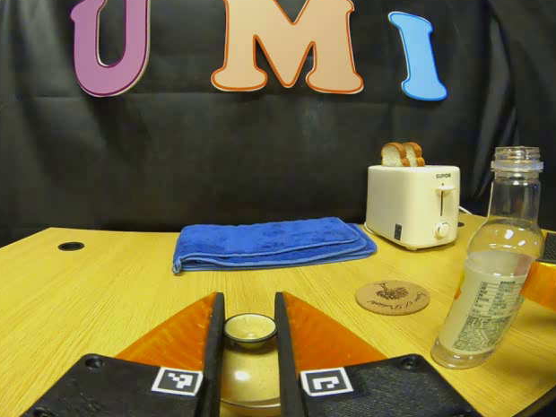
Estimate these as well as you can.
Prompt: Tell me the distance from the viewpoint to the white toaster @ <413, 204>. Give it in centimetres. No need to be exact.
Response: 44

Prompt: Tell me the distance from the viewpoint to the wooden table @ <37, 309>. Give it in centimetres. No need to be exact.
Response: 22

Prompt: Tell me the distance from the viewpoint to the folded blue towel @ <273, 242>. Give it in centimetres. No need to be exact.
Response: 52

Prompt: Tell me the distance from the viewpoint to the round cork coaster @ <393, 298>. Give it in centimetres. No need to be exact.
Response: 30

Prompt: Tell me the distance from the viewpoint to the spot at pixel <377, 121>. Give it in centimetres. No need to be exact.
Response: 62

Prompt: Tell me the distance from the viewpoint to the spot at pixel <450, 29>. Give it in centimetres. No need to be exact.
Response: 55

